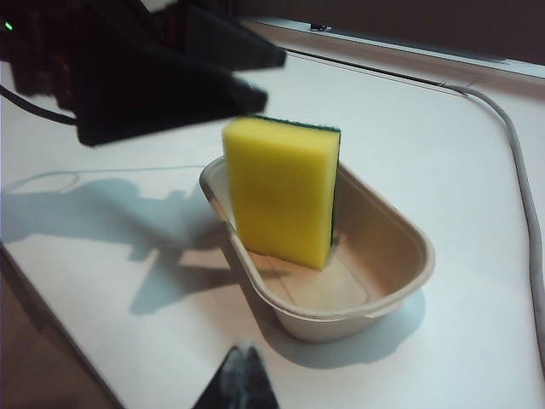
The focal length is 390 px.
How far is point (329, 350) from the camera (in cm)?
23.5
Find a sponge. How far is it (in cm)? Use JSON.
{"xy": [281, 162], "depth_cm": 23.6}
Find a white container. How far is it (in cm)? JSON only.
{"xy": [381, 256], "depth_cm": 27.3}
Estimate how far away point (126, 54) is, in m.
0.171
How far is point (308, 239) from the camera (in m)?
0.270
